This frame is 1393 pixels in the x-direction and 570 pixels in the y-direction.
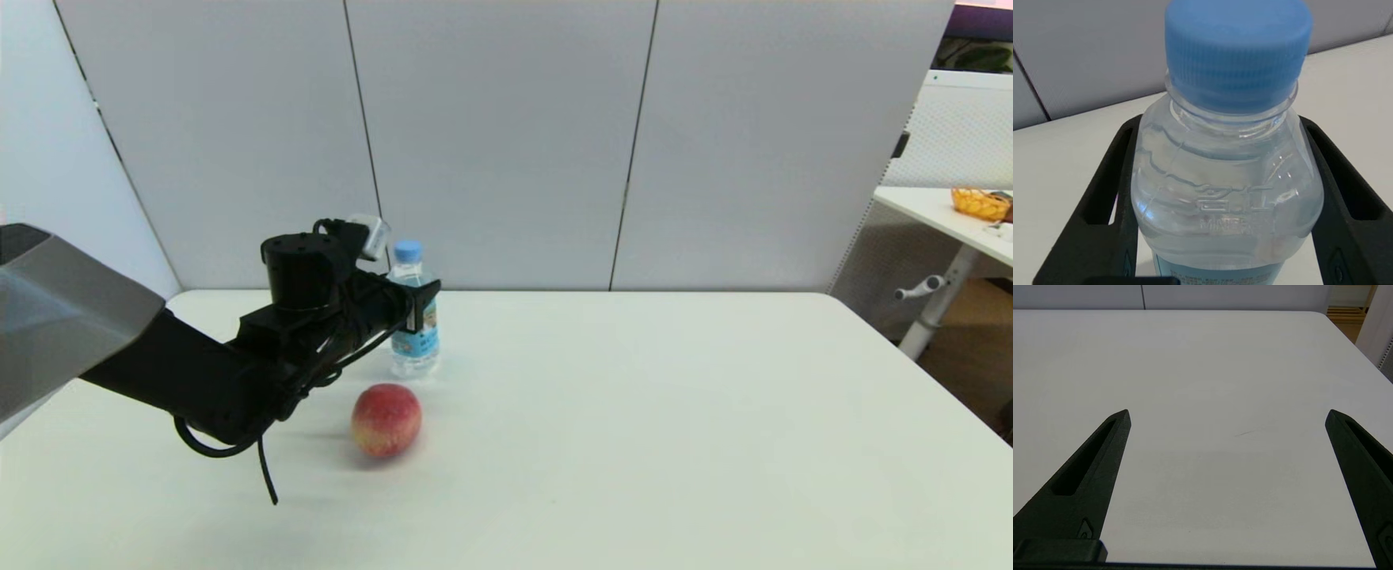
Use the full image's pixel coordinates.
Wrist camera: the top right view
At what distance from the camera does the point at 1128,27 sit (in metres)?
0.259

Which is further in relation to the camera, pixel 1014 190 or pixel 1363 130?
pixel 1363 130

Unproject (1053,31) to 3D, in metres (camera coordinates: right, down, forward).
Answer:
(-0.117, -0.086, 0.237)

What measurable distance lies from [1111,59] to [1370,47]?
0.314m

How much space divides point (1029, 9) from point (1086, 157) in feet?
0.406

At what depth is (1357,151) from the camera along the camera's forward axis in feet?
0.932

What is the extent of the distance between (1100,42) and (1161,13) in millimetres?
58

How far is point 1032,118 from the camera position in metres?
0.289

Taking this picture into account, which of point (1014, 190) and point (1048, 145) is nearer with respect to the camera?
point (1014, 190)

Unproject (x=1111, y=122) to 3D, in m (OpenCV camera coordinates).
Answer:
(-0.088, -0.019, 0.299)

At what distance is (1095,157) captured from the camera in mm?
272

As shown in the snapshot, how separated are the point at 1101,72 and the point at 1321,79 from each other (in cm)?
23.4

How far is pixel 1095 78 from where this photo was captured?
0.284 m

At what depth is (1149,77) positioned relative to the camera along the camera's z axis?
30.9 centimetres

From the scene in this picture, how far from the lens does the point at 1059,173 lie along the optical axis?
26.2 centimetres

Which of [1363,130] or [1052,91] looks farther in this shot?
[1363,130]

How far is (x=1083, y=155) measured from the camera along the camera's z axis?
0.273 metres
